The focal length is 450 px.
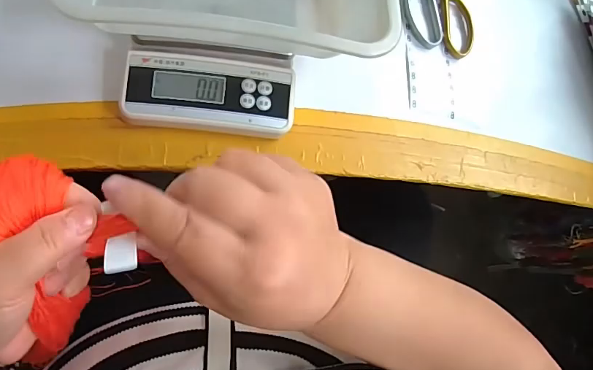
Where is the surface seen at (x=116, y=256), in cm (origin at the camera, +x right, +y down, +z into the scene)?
(-8.1, 3.1, 19.1)

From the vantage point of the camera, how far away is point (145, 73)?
378mm

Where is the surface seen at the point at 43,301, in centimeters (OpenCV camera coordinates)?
(-13.5, 6.0, 20.9)

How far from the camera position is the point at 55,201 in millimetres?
207

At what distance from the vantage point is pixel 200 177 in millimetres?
196

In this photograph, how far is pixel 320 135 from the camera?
44.7 cm

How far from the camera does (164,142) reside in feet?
1.304

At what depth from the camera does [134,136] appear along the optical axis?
15.40 inches

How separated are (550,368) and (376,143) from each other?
270 millimetres

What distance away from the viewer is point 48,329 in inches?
8.73

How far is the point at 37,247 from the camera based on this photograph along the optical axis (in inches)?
7.30

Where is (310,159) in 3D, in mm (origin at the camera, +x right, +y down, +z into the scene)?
(14, -24, 437)

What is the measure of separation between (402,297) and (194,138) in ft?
0.780

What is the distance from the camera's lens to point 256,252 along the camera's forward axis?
0.194 metres
